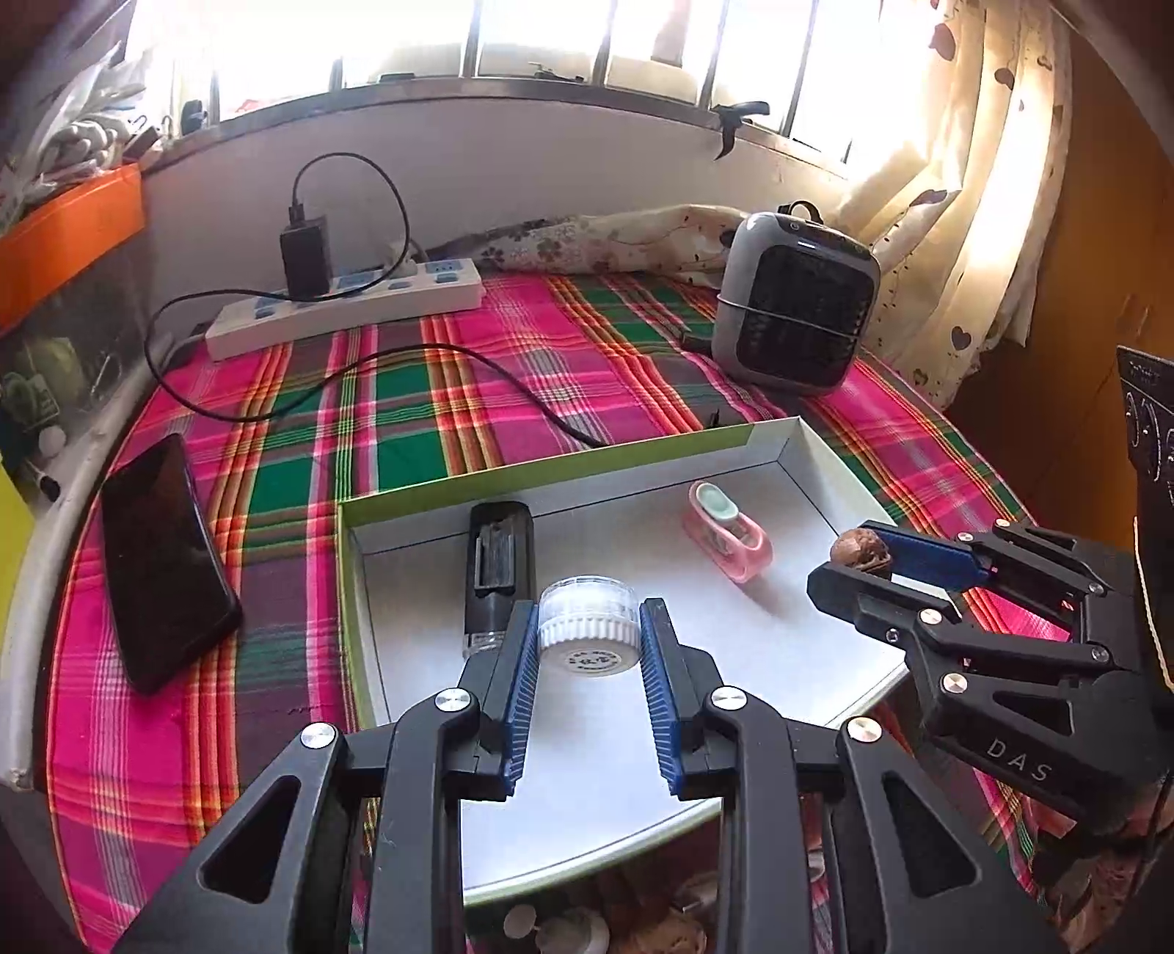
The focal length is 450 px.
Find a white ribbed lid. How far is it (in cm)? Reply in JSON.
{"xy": [588, 620], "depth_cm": 10.7}
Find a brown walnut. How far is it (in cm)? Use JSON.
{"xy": [861, 550], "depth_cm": 13.8}
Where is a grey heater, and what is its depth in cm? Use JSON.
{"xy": [797, 304], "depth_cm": 27.1}
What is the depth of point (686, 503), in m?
0.227
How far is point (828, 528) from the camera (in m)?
0.230
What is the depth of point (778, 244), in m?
0.246
